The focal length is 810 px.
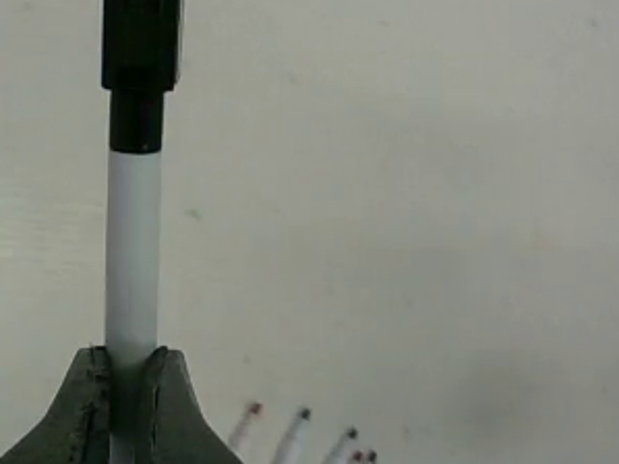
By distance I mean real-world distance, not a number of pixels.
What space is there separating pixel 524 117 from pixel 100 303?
11.25 inches

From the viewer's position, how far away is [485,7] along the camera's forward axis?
19.11 inches

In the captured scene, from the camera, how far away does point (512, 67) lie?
49.3cm

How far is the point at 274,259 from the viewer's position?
380mm

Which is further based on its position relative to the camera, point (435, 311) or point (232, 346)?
point (435, 311)

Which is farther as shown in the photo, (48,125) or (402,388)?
(402,388)

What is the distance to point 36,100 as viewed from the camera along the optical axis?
1.052 feet

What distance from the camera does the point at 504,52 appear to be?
0.489m

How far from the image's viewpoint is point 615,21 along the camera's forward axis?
556 mm

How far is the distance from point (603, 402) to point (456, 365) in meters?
0.120

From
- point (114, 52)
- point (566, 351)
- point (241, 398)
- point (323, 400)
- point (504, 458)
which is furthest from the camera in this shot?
point (566, 351)

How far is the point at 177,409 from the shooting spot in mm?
106

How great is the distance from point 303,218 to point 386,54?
4.18 inches

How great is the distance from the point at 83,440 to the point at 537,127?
44.4cm

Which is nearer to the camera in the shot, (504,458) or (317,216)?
(317,216)

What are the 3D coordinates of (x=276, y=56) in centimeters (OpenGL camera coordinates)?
(-1.7, 8.5, -39.4)

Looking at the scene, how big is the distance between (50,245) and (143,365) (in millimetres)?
208

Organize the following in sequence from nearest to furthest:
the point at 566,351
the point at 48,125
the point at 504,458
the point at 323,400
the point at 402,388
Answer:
1. the point at 48,125
2. the point at 323,400
3. the point at 402,388
4. the point at 504,458
5. the point at 566,351

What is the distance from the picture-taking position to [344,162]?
41.1 cm

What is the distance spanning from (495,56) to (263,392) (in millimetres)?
245

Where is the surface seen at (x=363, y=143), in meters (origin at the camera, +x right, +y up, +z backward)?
(0.026, 0.045, -0.420)

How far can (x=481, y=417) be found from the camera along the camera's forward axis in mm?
447

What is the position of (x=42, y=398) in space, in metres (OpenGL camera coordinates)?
(-0.106, -0.066, -0.310)
